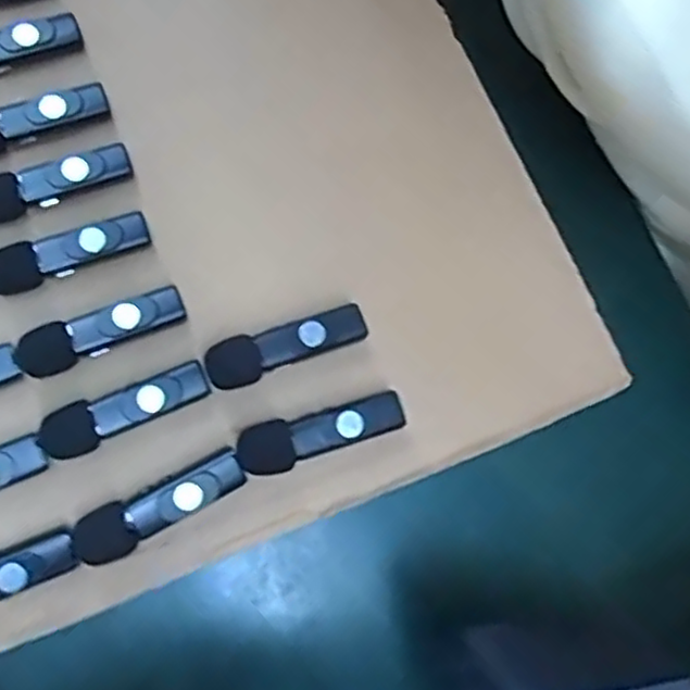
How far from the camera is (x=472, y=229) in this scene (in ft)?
1.07

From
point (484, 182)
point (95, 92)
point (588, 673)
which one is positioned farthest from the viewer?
point (484, 182)

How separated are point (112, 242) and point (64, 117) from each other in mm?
58

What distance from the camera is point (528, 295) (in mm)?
326

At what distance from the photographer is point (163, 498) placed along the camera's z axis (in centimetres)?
27.1

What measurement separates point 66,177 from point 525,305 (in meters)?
0.20

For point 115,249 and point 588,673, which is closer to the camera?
point 588,673

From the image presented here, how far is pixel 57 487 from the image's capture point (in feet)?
0.91

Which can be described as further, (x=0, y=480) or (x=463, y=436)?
(x=463, y=436)

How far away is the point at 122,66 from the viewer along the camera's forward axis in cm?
29.3

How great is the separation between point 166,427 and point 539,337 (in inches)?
6.28

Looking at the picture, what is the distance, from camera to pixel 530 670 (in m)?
0.23

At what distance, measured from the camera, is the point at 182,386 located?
0.919 ft

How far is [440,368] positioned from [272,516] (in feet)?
0.30

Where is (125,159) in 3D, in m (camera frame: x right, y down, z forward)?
(-0.091, -0.077, 0.292)

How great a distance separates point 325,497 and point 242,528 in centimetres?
3.4

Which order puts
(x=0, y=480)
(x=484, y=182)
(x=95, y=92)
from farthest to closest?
1. (x=484, y=182)
2. (x=95, y=92)
3. (x=0, y=480)

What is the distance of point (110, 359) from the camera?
28.8cm

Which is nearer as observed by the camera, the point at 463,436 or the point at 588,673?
the point at 588,673

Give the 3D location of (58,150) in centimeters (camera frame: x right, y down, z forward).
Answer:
(-12.3, -8.3, 29.8)

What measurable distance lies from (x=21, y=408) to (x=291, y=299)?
0.12 meters

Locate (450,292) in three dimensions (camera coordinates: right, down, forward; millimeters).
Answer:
(44, -23, 322)

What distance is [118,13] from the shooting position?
0.961 feet
